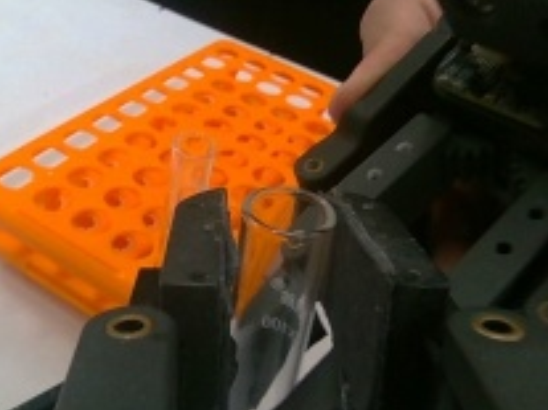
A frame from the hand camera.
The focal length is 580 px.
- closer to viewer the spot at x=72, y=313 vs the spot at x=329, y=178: the spot at x=329, y=178
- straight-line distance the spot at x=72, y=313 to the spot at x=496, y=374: 24 cm
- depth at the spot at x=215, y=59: 40 cm
